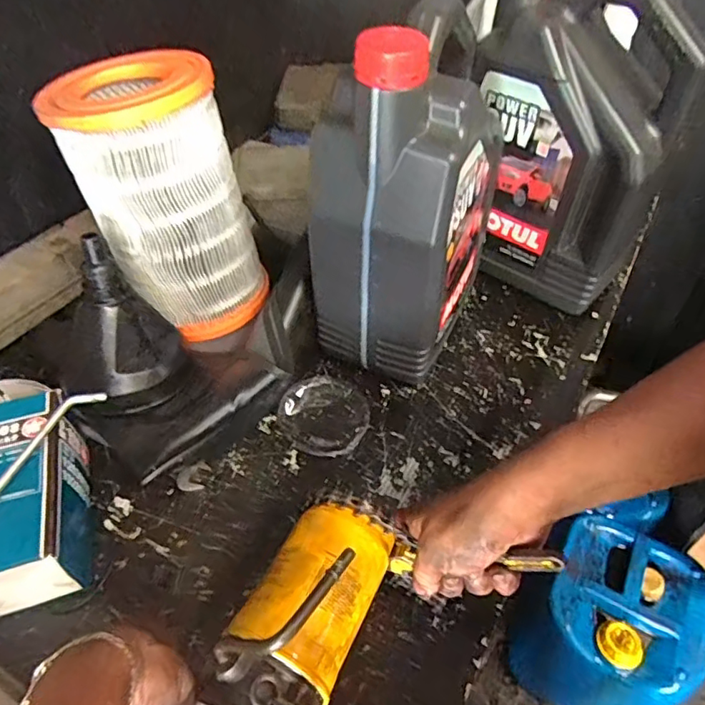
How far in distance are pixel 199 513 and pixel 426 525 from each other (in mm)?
246

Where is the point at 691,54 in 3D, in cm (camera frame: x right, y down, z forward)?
(31.1, -27.4, 50.4)

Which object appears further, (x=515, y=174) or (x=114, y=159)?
(x=515, y=174)

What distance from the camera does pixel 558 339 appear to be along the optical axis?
2.190 feet

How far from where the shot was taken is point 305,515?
42.6cm

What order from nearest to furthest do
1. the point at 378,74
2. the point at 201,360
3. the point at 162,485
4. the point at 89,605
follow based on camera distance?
the point at 378,74 < the point at 89,605 < the point at 162,485 < the point at 201,360

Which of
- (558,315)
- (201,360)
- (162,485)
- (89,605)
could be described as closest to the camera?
(89,605)

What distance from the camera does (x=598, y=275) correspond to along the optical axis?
2.084 ft

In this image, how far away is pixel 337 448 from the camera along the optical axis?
571mm

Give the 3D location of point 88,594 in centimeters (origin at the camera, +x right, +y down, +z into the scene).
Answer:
(-23.2, 21.3, 48.1)

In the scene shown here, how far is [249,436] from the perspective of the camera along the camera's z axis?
22.93 inches

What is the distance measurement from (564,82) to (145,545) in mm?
596

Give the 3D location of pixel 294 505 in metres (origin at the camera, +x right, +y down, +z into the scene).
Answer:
(-0.056, 0.148, 0.529)

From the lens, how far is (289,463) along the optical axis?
56.1 cm

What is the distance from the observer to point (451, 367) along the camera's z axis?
0.643m

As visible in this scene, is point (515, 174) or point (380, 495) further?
point (515, 174)

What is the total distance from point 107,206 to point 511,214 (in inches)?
17.65

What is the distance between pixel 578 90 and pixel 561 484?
1.289 feet

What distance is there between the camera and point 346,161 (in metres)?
0.449

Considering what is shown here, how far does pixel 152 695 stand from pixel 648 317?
4.161ft

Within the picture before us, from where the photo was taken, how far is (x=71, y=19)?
0.646 meters

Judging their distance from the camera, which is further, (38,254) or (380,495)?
(38,254)

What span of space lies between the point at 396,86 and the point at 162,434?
36.2 cm
